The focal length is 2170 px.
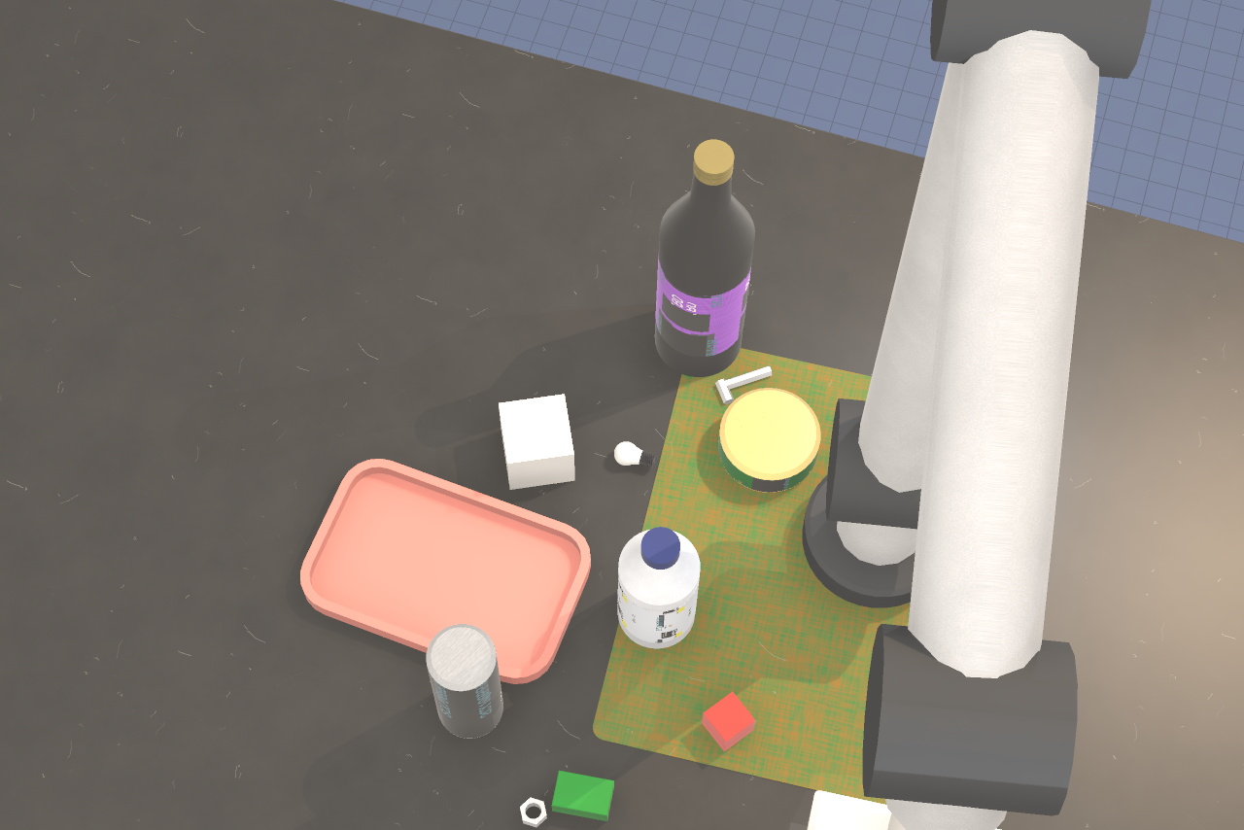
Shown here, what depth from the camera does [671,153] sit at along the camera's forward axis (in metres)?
1.972

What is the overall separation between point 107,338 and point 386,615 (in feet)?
1.183

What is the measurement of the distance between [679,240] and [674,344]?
0.157m

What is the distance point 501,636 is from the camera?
1.775 m

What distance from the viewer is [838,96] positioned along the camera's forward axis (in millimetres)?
2743

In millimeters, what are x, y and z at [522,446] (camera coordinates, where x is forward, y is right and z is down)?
(1788, -82, 26)

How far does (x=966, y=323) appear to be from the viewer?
1.133 m

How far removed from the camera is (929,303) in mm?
1387

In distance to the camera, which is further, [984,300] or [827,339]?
[827,339]

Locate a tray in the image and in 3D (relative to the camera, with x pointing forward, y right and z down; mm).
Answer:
(445, 566), at (1800, -146, 125)

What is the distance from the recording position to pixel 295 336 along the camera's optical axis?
1891 mm

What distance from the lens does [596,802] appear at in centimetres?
170.1

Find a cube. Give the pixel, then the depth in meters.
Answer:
(536, 441), 1.790 meters

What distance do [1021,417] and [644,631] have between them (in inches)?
26.10

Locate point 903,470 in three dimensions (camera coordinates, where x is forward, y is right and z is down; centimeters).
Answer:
(159.8, 20.7, 4.1)

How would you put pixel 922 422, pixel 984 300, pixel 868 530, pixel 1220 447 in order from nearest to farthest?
1. pixel 984 300
2. pixel 922 422
3. pixel 868 530
4. pixel 1220 447

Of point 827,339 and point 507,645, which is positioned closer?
point 507,645

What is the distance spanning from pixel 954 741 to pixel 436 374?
2.761 feet

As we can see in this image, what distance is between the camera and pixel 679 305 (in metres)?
1.768
